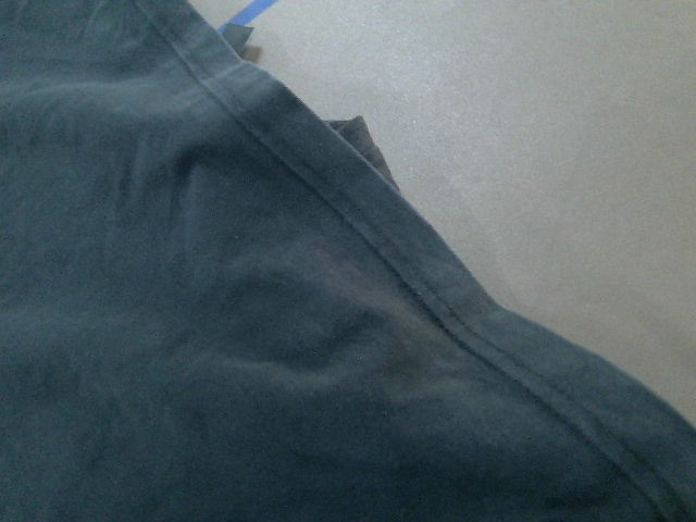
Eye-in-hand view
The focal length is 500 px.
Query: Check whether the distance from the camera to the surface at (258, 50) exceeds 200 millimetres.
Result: yes
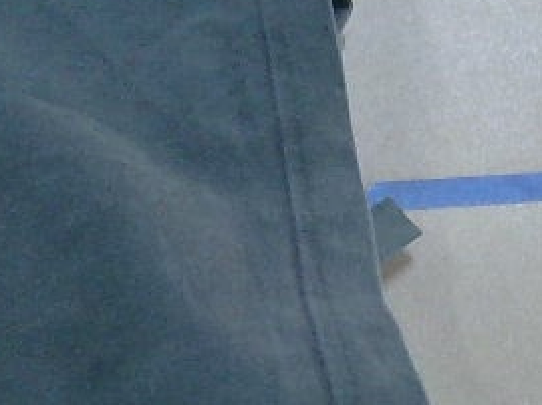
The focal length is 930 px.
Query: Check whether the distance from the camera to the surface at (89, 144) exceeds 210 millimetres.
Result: yes
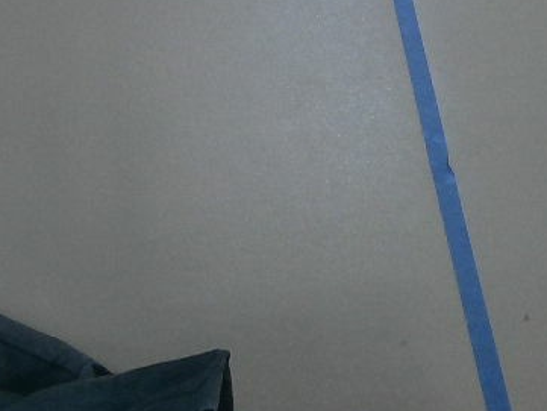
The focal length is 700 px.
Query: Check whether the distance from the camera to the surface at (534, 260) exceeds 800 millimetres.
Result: no
